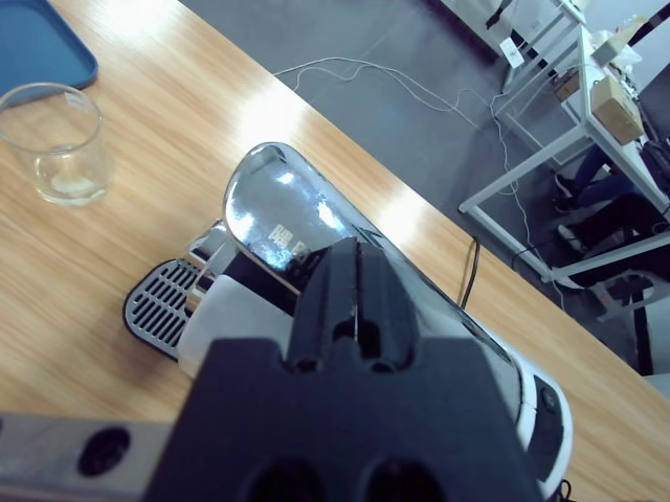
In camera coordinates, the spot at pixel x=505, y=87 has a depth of 275.8 centimeters.
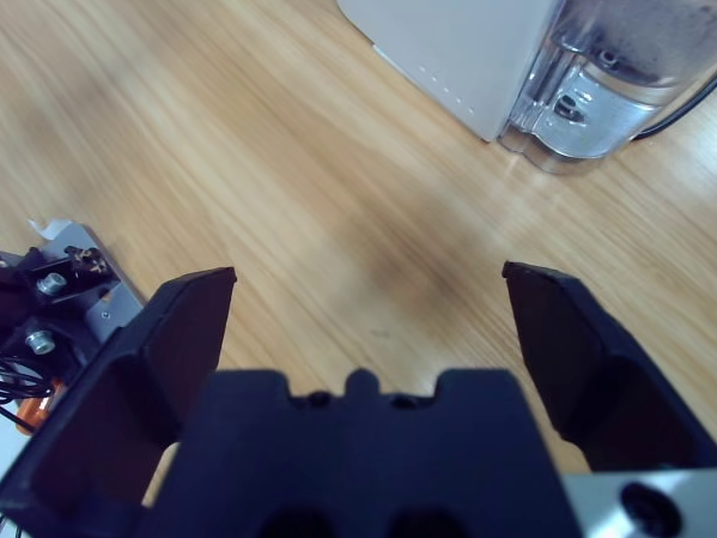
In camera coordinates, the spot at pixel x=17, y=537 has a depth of 24.7 centimeters.
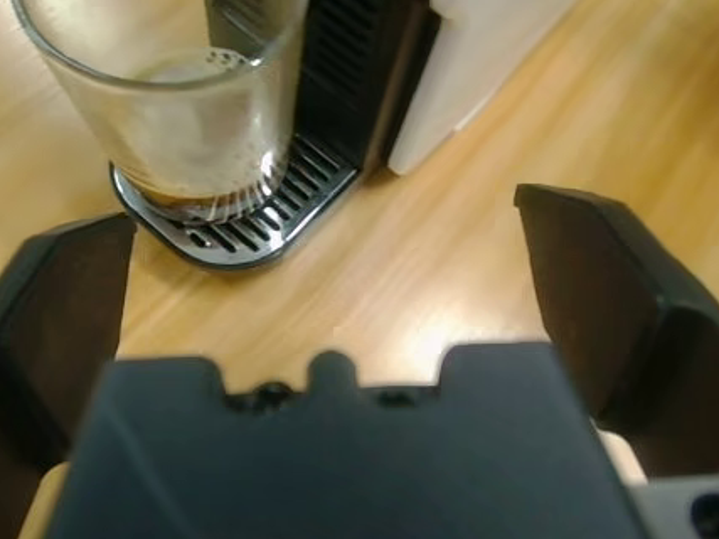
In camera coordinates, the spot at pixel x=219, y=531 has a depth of 4.3 centimeters.
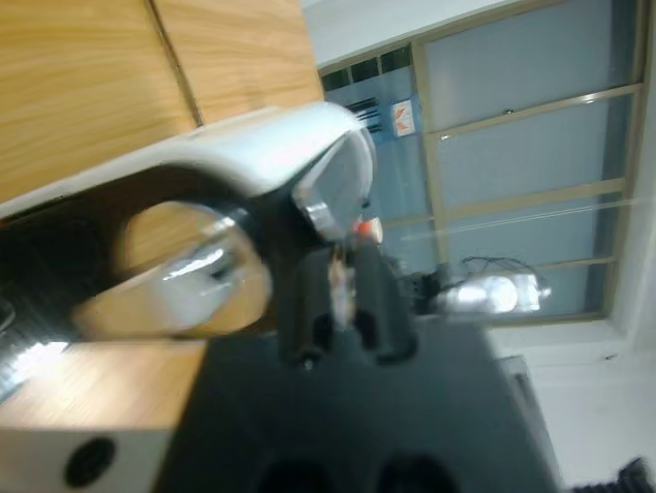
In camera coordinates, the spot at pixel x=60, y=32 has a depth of 25.3 centimeters.
